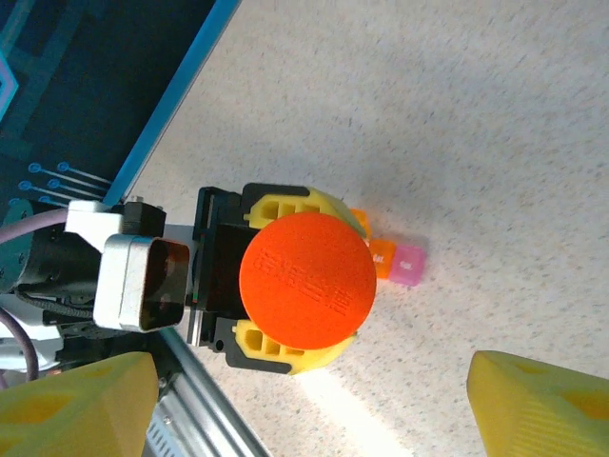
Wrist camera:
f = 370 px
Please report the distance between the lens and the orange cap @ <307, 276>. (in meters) 0.132 meters
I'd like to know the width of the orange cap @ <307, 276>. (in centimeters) 4.8 centimeters
